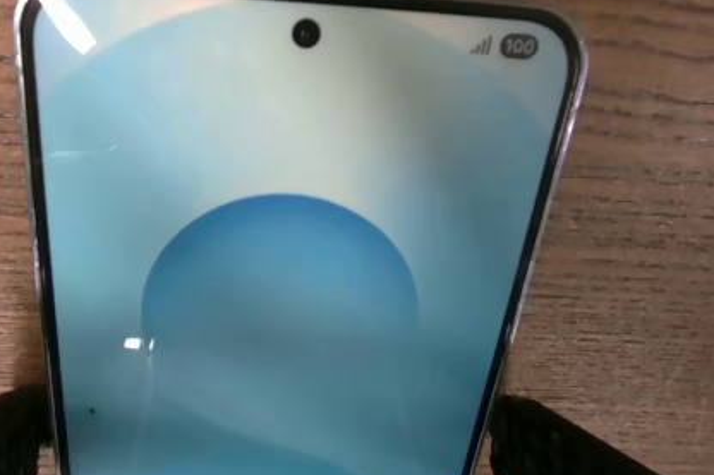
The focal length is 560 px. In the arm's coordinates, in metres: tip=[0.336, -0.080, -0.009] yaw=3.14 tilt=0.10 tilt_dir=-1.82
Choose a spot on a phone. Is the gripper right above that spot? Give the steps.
Phone: at (299, 134)
Going straight down, the gripper lands at: (270, 424)
Error right in the image ≈ 0.004 m
Error up in the image ≈ 0.050 m
Image right, in the arm's axes = (cos(yaw), sin(yaw)) = (cos(3.14), sin(3.14)) = (-1.000, 0.002)
Image up, in the arm's axes = (-sin(yaw), cos(yaw)) = (-0.002, -1.000)
Move = error right · image right + error up · image up = 0.004 · (-1.000, 0.002) + 0.050 · (-0.002, -1.000) = (-0.004, -0.050) m
New position = tip + move = (0.336, -0.080) + (-0.004, -0.050) = (0.332, -0.130) m
Distance to move = √((-0.004)² + (-0.050)²) = 0.050 m
Lined up (within 0.02 m)? 0.050 ≥ 0.02, so no
